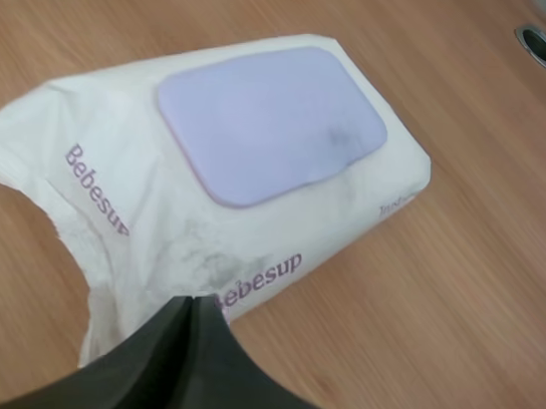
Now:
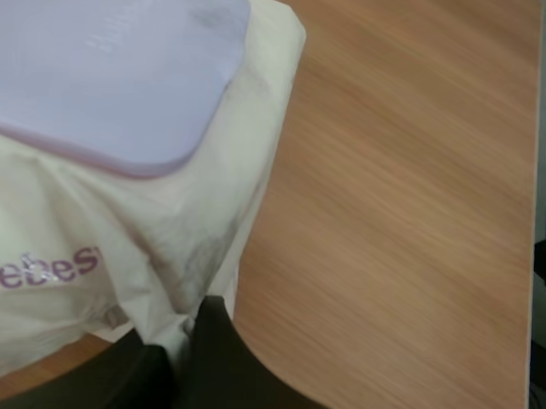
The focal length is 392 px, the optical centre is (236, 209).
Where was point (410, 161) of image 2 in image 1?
[490, 260]
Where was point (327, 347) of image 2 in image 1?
[381, 372]
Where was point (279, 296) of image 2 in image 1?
[359, 322]
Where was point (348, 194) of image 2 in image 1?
[432, 268]
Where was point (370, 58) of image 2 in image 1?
[487, 162]
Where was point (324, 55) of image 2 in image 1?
[449, 148]
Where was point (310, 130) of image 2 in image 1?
[418, 207]
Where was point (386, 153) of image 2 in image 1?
[473, 247]
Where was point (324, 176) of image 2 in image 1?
[418, 247]
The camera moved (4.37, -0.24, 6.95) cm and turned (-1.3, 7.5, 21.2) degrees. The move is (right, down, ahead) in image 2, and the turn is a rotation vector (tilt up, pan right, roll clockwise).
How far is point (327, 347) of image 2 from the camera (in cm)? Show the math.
In image 1: (381, 372)
Lens distortion: small
With the camera's turn undone = (381, 372) rotated by (1.3, -7.5, -21.2) degrees = (369, 304)
Parallax in y = 304 − 347 = -43 px
Pixels from centre = 304 − 209 = 95 px
Depth = (focal length × move down − pixels from centre × move ahead) ÷ parallax = (392 × (-0.24) − 95 × 6.95) ÷ (-43) = (-94.08 − 660.25) ÷ (-43) = -754.33 ÷ (-43) = 17.5 cm
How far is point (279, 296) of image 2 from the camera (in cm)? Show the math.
In image 1: (359, 322)
Lens distortion: small
With the camera's turn undone = (359, 322) rotated by (1.3, -7.5, -21.2) degrees = (334, 268)
Parallax in x = 334 − 279 = 55 px
Pixels from centre = 334 − 236 = 98 px
Depth = (focal length × move right − pixels from centre × move ahead) ÷ parallax = (392 × 4.37 − 98 × 6.95) ÷ 55 = (1713.04 − 681.1) ÷ 55 = 1031.94 ÷ 55 = 18.8 cm
